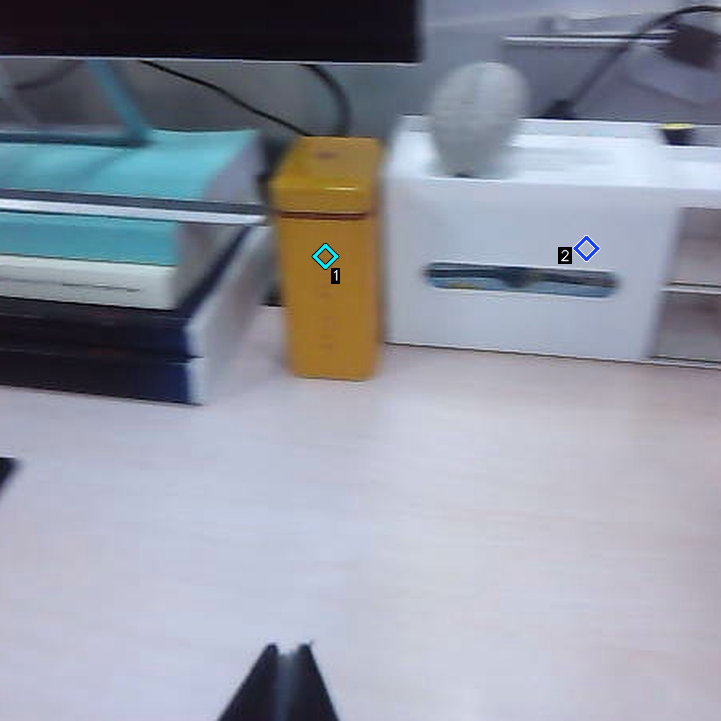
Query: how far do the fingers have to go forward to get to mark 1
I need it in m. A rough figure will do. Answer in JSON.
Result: {"value_m": 0.34}
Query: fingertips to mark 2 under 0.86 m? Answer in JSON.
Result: {"value": true}
